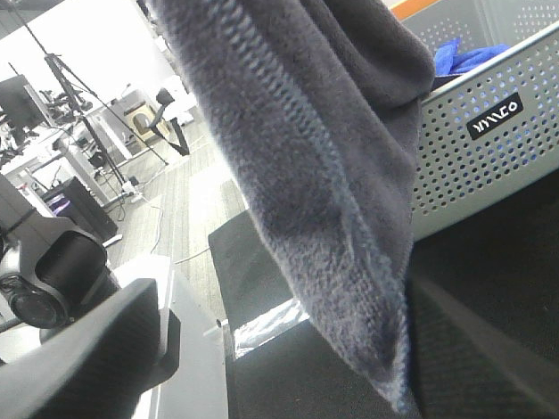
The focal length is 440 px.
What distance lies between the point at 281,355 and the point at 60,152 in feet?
9.731

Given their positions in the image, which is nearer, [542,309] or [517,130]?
[542,309]

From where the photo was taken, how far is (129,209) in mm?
2946

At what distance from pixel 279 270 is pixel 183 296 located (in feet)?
2.633

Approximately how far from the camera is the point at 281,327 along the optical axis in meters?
0.486

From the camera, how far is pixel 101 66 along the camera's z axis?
3.678m

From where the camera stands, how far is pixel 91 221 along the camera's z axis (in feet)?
8.431

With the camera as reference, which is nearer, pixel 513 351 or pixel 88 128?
pixel 513 351

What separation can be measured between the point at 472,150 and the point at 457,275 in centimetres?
12.2

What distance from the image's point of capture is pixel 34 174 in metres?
2.965

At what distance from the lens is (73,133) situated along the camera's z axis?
10.587 feet

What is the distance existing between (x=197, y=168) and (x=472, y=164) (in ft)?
8.572

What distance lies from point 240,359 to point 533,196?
348mm

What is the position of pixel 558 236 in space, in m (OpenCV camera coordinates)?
(0.252, 0.024, 0.408)

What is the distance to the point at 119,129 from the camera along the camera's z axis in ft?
12.357

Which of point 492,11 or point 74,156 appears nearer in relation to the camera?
point 492,11

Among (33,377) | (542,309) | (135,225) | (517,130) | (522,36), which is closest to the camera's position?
(33,377)

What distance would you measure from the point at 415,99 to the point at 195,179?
249.3cm

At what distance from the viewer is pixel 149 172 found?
335.9 cm

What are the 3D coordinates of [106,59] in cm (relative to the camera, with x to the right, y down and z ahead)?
(-142.6, -124.0, 366.2)

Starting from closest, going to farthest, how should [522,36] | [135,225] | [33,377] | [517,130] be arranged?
1. [33,377]
2. [517,130]
3. [522,36]
4. [135,225]

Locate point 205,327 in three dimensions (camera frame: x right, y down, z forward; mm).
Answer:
(-218, 348, 1334)

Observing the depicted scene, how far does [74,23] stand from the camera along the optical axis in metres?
3.524
